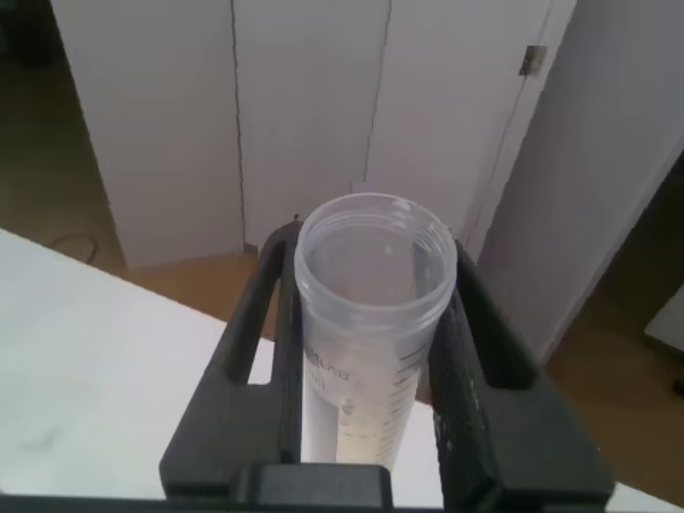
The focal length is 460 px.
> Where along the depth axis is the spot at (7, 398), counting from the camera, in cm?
40.0 cm
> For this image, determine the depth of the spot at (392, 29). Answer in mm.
969 mm
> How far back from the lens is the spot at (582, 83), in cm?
83.4 cm
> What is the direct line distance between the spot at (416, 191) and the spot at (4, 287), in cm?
76.7 cm
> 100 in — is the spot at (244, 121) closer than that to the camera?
yep
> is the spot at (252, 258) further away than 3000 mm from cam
nope
